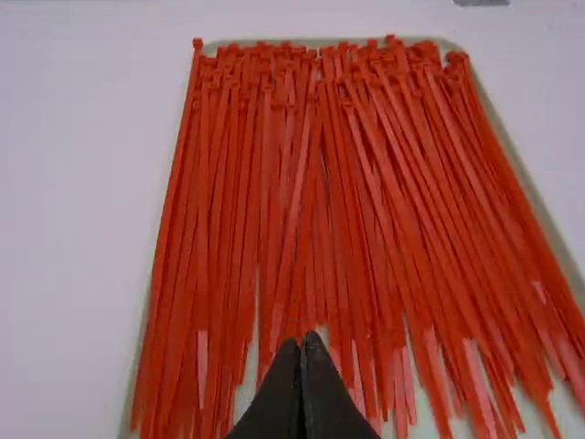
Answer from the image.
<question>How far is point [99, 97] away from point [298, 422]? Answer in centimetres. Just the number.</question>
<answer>34.3</answer>
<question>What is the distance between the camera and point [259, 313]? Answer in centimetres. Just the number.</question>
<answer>21.2</answer>
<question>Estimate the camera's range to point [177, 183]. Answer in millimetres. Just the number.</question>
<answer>258</answer>
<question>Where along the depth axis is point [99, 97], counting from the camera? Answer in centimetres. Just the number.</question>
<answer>32.3</answer>
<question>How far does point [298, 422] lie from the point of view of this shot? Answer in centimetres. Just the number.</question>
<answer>6.5</answer>
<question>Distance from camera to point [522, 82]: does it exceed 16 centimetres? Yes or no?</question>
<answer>yes</answer>
